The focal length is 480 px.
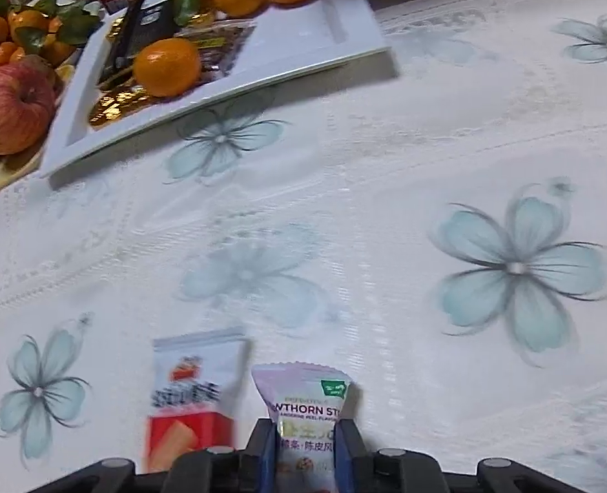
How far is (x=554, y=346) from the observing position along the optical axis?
0.165 m

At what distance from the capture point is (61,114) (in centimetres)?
34.2

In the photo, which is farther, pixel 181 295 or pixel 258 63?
pixel 258 63

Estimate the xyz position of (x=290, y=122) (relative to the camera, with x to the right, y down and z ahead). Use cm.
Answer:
(-0.8, -7.2, 27.2)

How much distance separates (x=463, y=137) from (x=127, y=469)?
21.2cm

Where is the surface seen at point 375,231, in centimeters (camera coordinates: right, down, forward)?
(3.2, -0.7, 21.6)

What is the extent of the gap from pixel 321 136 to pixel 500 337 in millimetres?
142

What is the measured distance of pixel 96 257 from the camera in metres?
0.265

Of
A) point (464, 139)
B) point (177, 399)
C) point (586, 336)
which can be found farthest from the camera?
point (464, 139)

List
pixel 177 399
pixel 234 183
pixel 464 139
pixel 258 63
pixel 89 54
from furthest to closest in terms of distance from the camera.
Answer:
pixel 89 54 > pixel 258 63 > pixel 234 183 > pixel 464 139 > pixel 177 399

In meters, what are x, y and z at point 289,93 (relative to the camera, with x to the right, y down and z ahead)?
(-0.008, -0.094, 0.285)

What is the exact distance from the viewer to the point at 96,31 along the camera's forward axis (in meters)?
0.415

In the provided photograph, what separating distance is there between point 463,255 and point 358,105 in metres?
0.112

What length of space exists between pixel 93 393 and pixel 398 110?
217mm

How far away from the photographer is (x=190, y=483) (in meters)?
0.077

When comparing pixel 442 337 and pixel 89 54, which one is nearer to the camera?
pixel 442 337

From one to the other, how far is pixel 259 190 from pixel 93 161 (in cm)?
14.3

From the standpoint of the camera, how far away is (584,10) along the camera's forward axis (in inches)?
10.26

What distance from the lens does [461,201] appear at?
0.211 meters

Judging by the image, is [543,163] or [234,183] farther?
[234,183]

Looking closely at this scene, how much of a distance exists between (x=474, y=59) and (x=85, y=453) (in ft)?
0.985

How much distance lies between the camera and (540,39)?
0.255 metres

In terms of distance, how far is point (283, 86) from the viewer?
292mm
